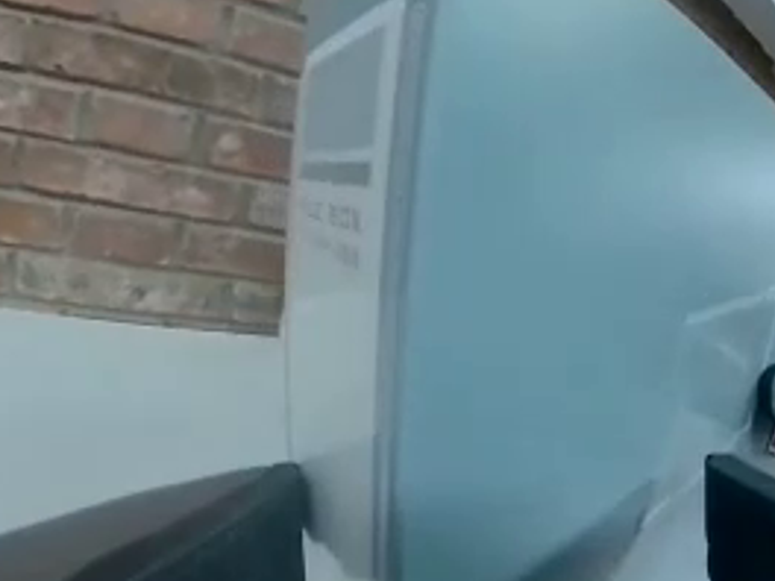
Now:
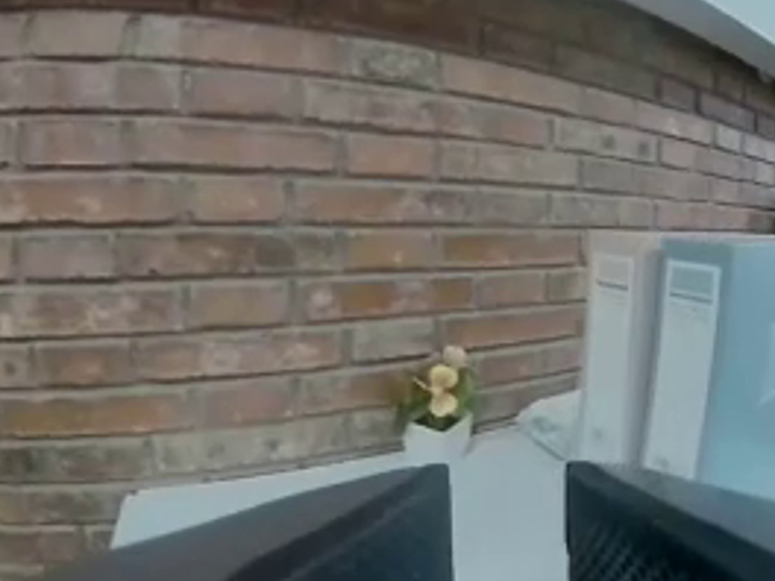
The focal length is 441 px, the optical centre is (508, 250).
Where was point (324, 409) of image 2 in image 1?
[203, 267]
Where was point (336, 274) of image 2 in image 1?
[252, 120]
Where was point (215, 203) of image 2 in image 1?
[144, 10]
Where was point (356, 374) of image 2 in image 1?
[247, 237]
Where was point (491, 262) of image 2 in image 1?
hidden
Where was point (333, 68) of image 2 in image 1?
out of view
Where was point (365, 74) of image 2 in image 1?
out of view
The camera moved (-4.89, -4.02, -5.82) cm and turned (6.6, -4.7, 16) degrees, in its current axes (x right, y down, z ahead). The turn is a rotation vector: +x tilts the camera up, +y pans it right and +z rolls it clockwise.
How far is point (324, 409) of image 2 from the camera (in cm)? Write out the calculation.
Match in image 1: (203, 267)
Lens distortion: too large to triangulate
Depth ~ 51.4 cm
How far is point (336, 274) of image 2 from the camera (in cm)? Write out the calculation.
Match in image 1: (252, 120)
Lens distortion: too large to triangulate
Depth ~ 51.0 cm
